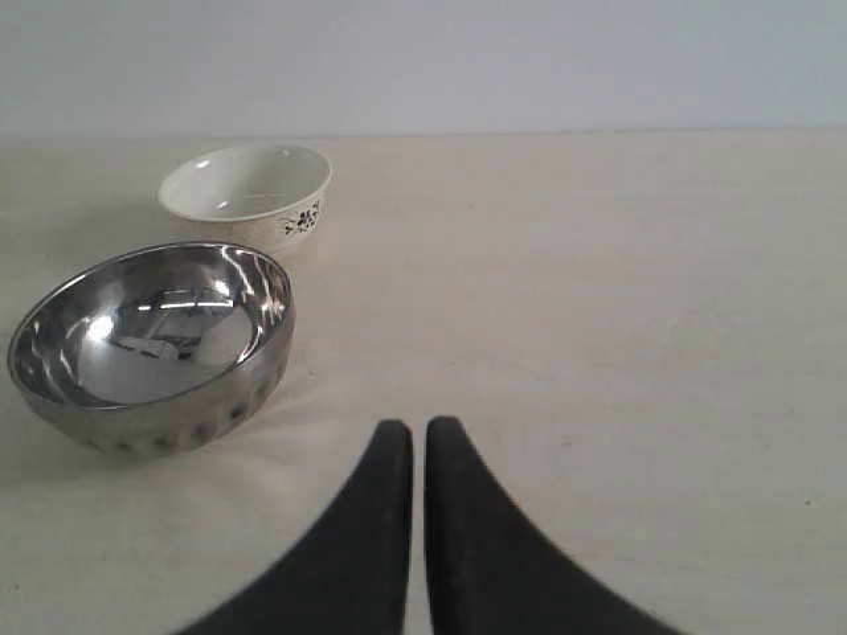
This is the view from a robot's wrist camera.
Prompt: How far ahead of your fingertips is the smooth steel bowl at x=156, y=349, counting only the way the gripper faces, in metres? A rough figure will do.
Response: 0.23 m or so.

Prompt: how far left-right is the smooth steel bowl relative to the hand
Report lengths in metres. A rough figure will do.
Response: About 0.14 m left, I think.

